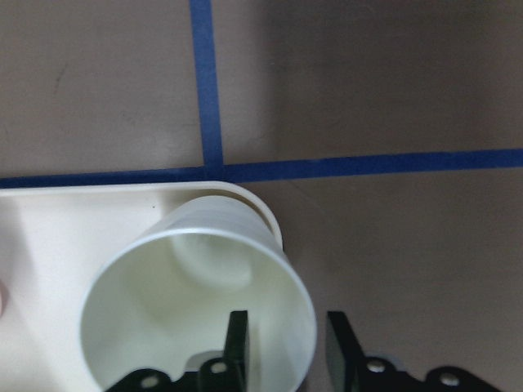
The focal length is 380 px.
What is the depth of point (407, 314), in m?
0.22
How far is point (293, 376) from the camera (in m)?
0.13
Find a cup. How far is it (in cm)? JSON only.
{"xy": [158, 304], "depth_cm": 18.2}
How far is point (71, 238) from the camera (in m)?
0.20
